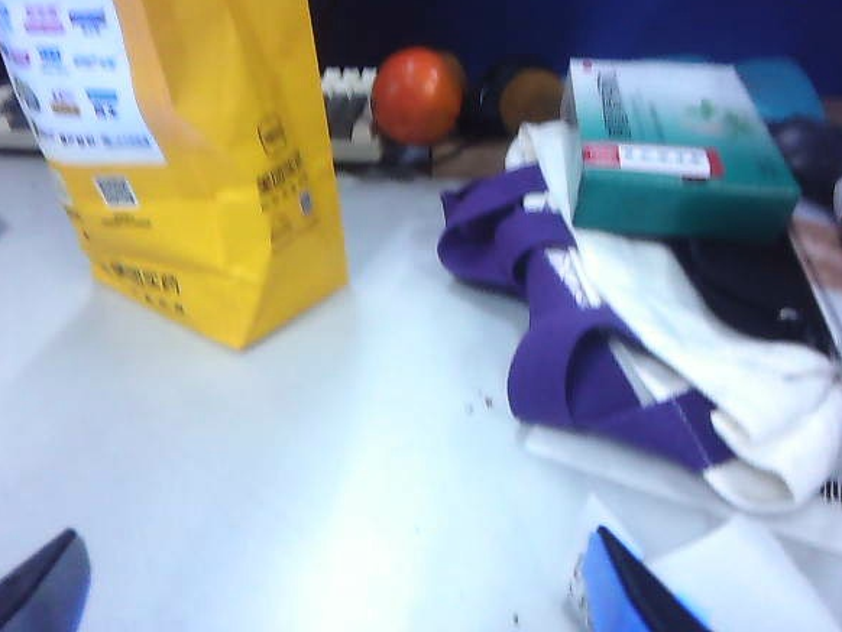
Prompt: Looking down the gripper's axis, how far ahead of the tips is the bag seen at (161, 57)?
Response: 235 mm

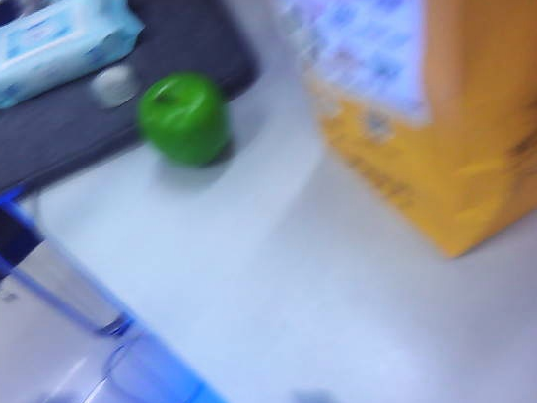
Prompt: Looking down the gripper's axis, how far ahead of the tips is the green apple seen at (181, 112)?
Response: 309 mm

